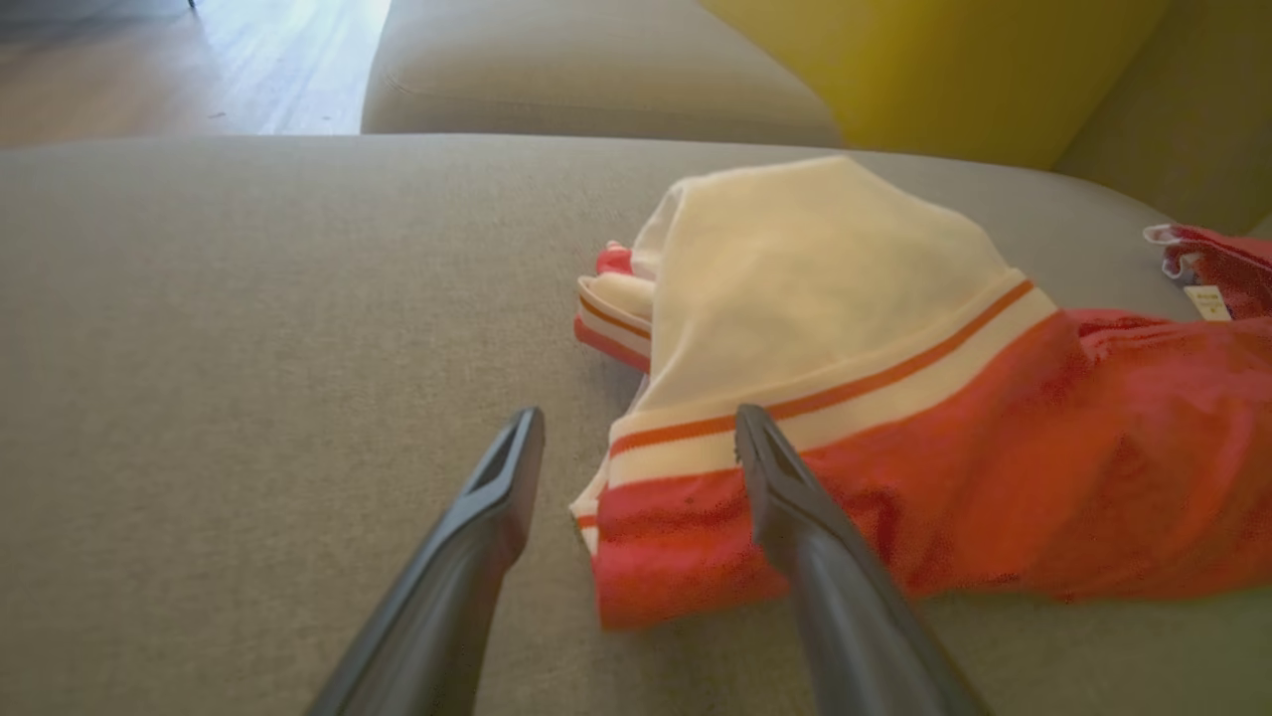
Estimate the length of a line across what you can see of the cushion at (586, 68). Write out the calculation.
Physical size ≈ 51.9 cm
Endpoints: (374, 62), (790, 74)
Apparent size = √((790 - 374)² + (74 - 62)²) = 416 px
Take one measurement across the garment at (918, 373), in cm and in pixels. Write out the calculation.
Physical size ≈ 9.8 cm
Endpoints: (909, 195), (931, 593)
Apparent size = √((931 - 909)² + (593 - 195)²) = 399 px
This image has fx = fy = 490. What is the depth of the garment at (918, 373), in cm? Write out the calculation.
Depth = focal length · physical size / apparent size = 490 · 9.8 / 399 = 12.0 cm
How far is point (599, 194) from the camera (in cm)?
26.7
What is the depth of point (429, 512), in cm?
13.3
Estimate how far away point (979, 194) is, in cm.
36.8
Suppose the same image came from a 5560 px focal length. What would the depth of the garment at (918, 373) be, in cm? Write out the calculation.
Depth = focal length · physical size / apparent size = 5560 · 9.8 / 399 = 136.6 cm
